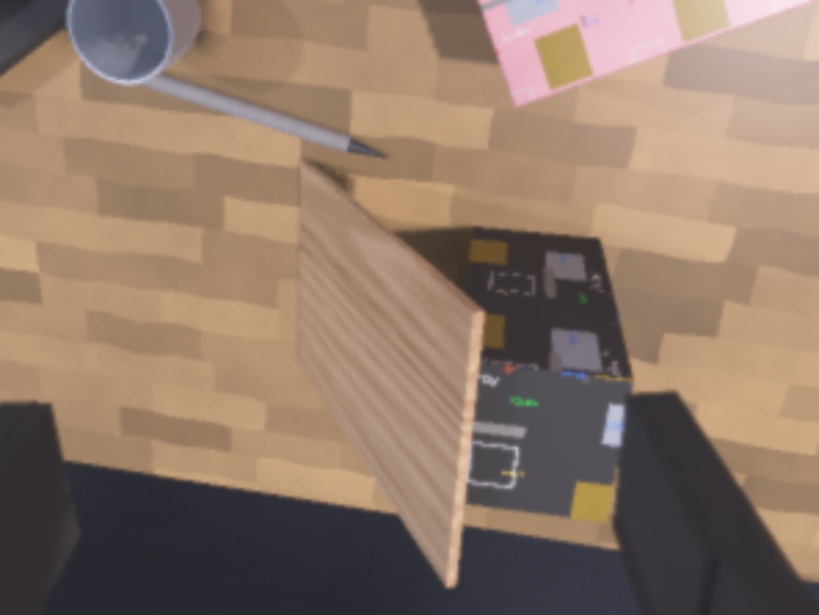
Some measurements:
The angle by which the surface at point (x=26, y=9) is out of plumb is 90°.
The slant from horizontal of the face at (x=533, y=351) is 90°.
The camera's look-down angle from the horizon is 63°.
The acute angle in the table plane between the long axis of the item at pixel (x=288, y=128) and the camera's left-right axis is 17°.
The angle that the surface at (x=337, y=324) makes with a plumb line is 32°.
